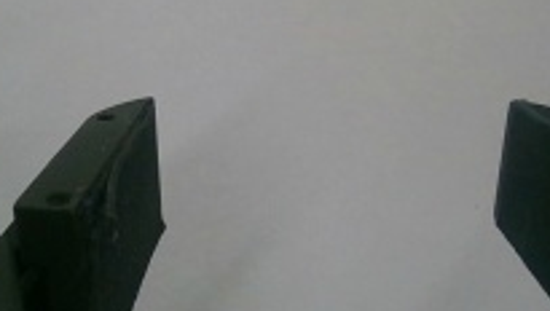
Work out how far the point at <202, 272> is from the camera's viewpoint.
16.3 centimeters
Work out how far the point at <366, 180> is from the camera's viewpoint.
19.4 centimeters
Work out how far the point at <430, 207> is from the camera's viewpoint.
19.7 centimeters
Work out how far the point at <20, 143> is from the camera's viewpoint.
16.4 centimeters
